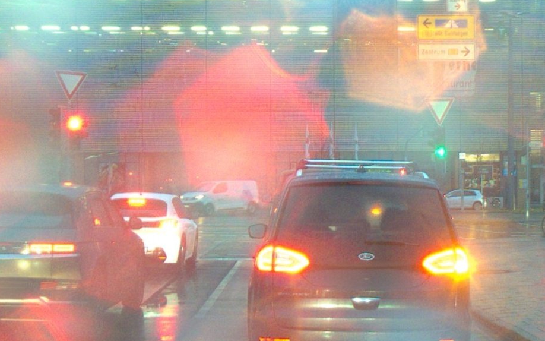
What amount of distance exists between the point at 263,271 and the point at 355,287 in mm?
707

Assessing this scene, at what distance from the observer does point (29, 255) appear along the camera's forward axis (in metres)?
9.68

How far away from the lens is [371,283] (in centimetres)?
707

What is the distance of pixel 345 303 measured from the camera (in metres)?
7.07

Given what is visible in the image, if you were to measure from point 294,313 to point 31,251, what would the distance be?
140 inches

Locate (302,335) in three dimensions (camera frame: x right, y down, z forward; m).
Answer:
(0.23, 1.17, 7.14)

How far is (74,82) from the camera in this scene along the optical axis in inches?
1022

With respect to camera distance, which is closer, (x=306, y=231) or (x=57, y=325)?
(x=306, y=231)

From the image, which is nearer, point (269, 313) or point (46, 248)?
point (269, 313)

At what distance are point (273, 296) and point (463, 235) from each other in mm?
1486

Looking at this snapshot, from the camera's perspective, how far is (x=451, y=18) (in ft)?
86.9

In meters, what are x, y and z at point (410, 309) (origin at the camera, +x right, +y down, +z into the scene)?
(1.03, 0.99, 7.11)

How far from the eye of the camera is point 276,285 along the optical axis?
7.16 metres

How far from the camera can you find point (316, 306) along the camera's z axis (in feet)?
23.3

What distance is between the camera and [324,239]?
23.5 ft

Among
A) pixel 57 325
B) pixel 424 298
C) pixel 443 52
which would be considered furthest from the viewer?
pixel 443 52

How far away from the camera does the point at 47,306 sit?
31.5 ft

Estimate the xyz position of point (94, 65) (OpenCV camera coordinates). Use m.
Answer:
(-4.67, -2.63, 26.03)

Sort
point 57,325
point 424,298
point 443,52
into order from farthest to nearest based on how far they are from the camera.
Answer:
point 443,52 > point 57,325 > point 424,298

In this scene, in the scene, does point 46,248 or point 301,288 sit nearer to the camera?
point 301,288

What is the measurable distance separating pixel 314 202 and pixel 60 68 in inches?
778

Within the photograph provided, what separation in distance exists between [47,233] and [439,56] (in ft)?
60.6

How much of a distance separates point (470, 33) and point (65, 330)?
19.1 m
